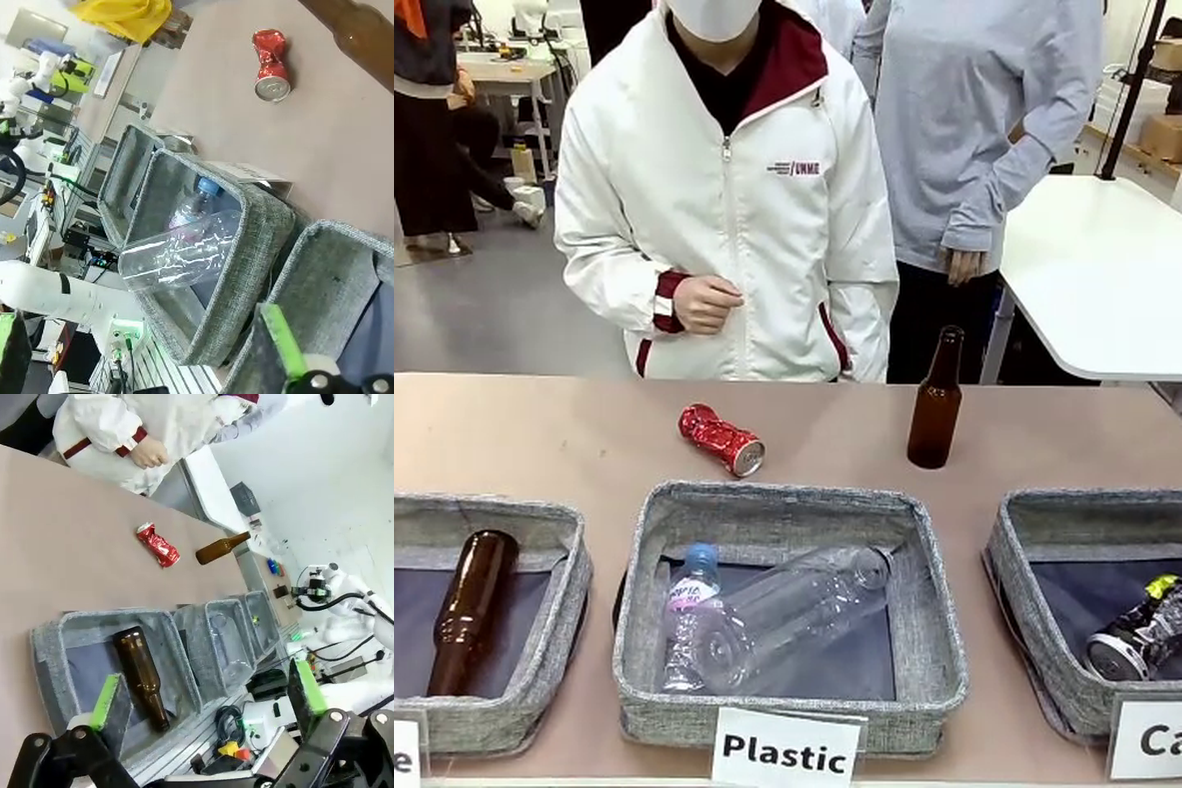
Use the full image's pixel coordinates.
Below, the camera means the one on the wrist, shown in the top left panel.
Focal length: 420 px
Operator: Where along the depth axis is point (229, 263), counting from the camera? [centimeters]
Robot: It's 43.8 cm away.
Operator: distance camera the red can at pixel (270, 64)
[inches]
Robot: Looks like 23.1 in.
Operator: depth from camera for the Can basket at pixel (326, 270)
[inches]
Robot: Approximately 15.0 in.
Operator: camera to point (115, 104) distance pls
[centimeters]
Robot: I'd estimate 238.9 cm.
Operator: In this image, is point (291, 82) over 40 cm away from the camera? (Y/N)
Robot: Y
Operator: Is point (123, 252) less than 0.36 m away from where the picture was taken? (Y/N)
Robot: N
